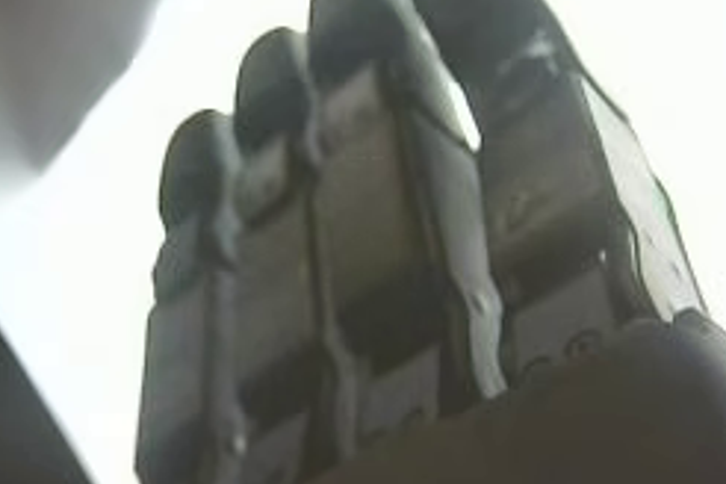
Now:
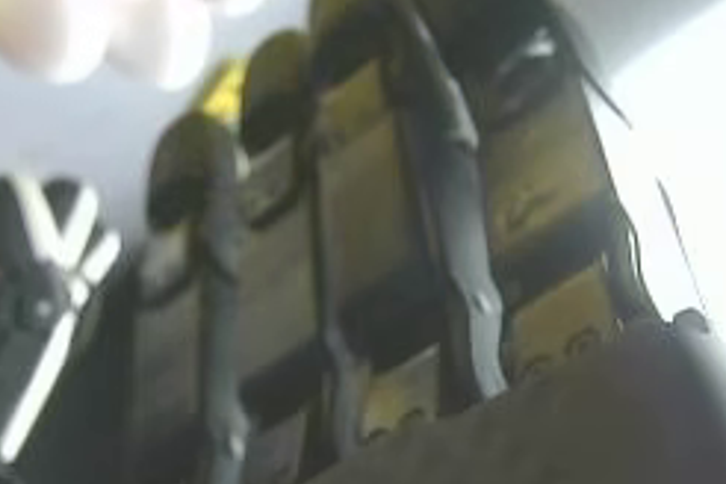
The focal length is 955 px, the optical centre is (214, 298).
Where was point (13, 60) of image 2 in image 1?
out of view
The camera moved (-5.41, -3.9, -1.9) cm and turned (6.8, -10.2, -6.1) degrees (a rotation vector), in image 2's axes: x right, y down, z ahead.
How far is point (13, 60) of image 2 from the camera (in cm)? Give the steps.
Same point in image 1: out of view, so can't triangulate
Depth by eye ≈ 27.4 cm
